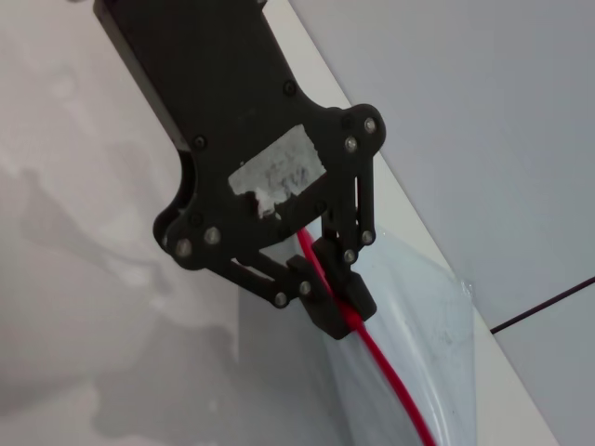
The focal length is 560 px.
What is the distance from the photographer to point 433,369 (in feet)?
1.273

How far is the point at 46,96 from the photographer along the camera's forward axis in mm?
327

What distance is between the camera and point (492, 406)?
0.402 meters

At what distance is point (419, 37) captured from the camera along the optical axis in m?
0.447

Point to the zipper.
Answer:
(390, 381)

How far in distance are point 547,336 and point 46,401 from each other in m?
0.341

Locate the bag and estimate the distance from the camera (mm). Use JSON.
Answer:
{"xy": [418, 308], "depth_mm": 414}

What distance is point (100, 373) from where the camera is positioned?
0.859ft

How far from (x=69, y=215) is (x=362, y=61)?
0.298 m

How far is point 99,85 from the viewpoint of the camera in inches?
13.91

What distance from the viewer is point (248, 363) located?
308mm

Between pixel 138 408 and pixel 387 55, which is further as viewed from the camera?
pixel 387 55

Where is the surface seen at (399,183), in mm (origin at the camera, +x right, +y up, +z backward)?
(83, 36, -491)

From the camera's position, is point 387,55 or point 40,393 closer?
point 40,393

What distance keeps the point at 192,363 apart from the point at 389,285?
16.9cm

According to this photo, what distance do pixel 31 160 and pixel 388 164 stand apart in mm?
294

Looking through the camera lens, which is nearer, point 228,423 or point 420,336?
point 228,423

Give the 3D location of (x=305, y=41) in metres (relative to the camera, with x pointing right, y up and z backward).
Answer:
(0.002, 0.170, -0.523)

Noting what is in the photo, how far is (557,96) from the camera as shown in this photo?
37.9cm
